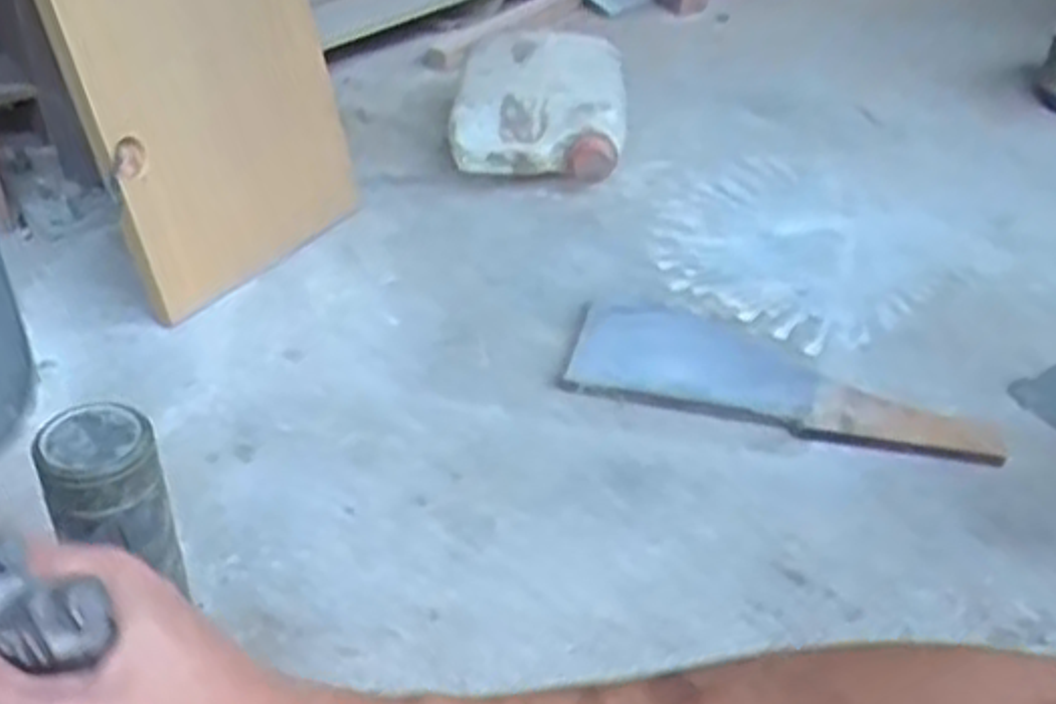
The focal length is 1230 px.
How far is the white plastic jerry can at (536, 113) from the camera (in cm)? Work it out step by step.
Opposite edges: (449, 112), (627, 112)
Real size ~ 20.1 cm
Apparent size = 627 - 449 = 178 px
Distance = focal length * real size / apparent size = 1230 * 20.1 / 178 = 138.9 cm
